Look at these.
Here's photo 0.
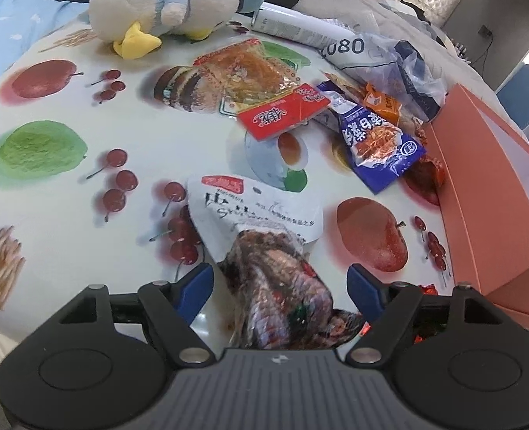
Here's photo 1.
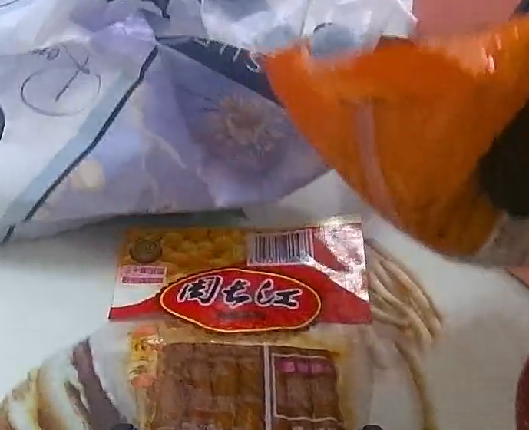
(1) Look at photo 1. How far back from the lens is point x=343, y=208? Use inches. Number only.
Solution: 9.3
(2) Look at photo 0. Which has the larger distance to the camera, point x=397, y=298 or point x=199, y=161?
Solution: point x=199, y=161
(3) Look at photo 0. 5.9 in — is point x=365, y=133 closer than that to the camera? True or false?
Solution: false
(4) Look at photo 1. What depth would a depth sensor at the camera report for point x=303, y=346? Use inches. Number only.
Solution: 7.0
